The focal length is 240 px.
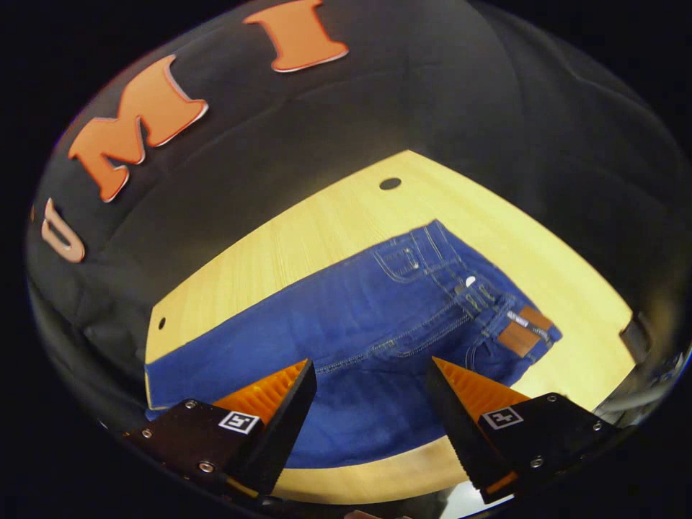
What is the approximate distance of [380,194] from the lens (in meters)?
0.509

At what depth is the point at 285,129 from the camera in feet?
1.367

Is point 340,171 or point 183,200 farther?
point 340,171

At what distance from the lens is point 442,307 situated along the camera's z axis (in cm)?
26.1

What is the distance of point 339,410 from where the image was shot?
217mm

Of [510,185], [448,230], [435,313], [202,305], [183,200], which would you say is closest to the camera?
[435,313]

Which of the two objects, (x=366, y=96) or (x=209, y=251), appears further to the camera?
(x=209, y=251)

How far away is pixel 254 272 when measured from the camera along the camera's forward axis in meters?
0.484

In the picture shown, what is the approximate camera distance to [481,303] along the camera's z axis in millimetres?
239

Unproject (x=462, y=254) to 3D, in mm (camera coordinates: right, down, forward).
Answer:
(171, -10, 309)

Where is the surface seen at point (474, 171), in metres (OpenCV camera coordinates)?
(0.404, -0.326, 0.605)

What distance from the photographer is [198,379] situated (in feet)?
1.085

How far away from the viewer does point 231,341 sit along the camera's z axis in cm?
36.5

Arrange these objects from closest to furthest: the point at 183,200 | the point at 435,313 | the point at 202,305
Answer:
the point at 435,313 → the point at 183,200 → the point at 202,305

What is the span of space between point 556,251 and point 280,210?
0.629 m

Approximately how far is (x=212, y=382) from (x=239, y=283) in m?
0.254

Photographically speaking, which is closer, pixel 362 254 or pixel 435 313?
pixel 435 313

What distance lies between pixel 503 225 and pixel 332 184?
0.440 meters

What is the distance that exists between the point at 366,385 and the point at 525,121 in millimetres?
734

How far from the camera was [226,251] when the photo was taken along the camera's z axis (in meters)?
0.615

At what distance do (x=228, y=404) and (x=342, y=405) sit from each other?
19.2cm

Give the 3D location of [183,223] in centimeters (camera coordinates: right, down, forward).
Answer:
(-41.9, -10.8, 47.9)

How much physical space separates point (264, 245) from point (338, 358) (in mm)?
380
